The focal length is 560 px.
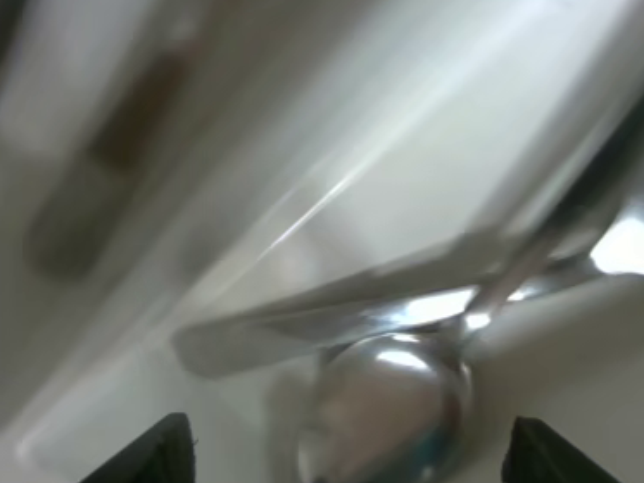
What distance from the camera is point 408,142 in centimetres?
11.4

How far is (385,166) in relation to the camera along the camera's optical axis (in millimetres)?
119

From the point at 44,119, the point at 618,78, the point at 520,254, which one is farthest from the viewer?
the point at 44,119

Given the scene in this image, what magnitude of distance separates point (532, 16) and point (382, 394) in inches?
3.85

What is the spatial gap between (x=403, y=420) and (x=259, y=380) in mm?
48

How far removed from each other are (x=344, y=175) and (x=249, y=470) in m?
0.112

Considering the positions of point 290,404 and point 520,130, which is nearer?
point 520,130

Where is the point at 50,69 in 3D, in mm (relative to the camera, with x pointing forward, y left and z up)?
(131, 62, 40)

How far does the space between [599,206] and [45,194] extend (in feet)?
0.453

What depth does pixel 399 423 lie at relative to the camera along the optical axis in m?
0.148

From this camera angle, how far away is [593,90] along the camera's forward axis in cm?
9.5

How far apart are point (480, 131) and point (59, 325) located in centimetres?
13.7

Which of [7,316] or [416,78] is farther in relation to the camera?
[7,316]

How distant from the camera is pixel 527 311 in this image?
4.96 inches

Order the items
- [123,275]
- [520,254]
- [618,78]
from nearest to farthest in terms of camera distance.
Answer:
1. [618,78]
2. [520,254]
3. [123,275]

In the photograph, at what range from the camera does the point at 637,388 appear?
127mm

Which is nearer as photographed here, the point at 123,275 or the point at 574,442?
the point at 574,442

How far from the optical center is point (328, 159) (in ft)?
0.398

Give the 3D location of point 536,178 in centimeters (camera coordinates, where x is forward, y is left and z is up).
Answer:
(10.8, -4.2, 1.2)

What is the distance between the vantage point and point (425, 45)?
3.93 inches

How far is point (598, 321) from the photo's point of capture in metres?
0.122

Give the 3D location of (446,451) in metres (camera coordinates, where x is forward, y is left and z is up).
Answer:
(0.149, -0.033, -0.056)

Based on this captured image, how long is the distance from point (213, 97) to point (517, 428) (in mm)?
88
